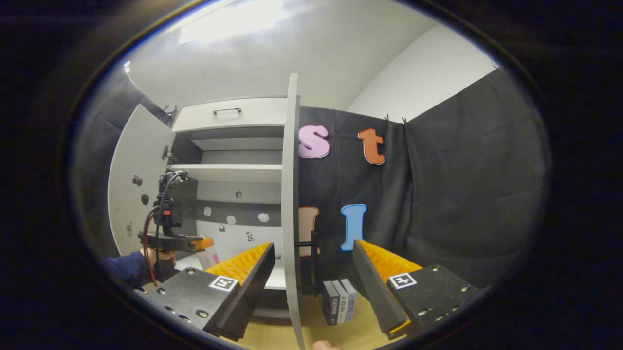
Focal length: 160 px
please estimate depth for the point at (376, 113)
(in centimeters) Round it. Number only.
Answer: 144
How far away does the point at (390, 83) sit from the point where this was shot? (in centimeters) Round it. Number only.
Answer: 123
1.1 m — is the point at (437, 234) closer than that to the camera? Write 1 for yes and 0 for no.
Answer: 1
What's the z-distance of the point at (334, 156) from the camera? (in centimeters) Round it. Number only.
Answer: 84
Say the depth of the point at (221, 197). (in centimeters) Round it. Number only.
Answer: 67
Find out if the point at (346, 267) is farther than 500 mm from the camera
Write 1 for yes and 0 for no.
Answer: 1
